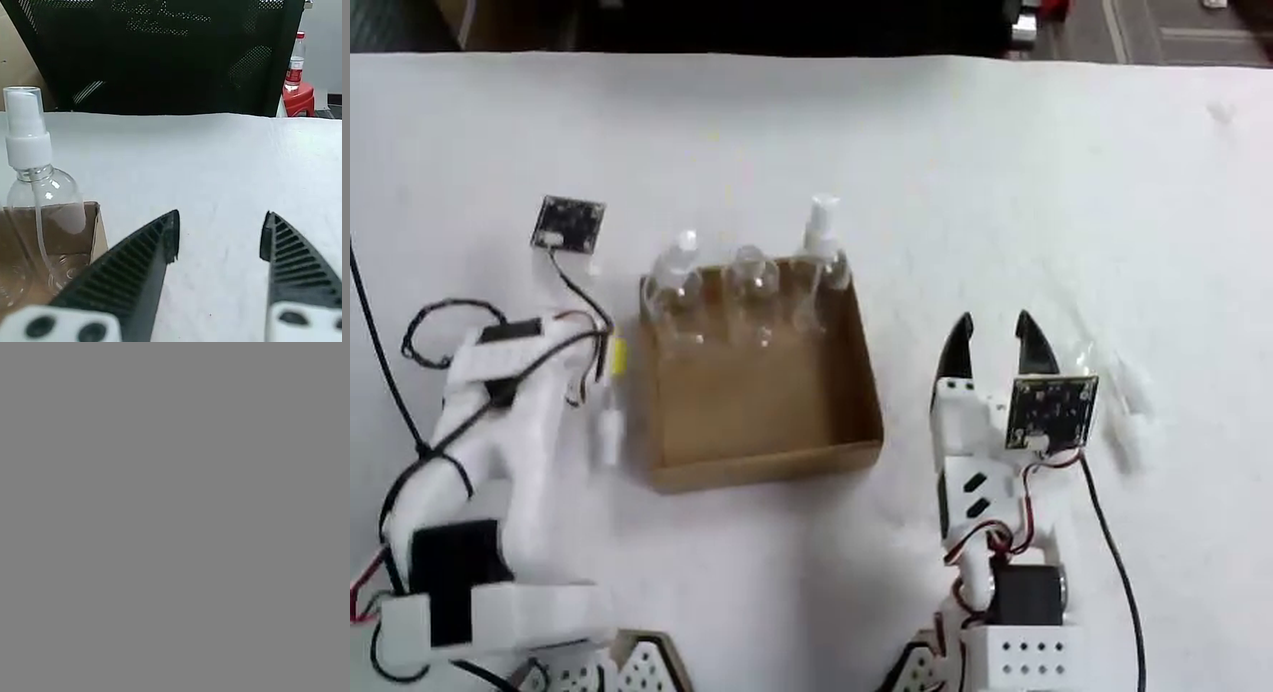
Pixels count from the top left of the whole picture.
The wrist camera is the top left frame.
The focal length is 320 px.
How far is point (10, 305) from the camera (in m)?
0.23
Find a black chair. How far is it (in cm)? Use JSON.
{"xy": [152, 50], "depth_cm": 51.7}
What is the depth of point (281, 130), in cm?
42.5
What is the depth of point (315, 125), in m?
0.43
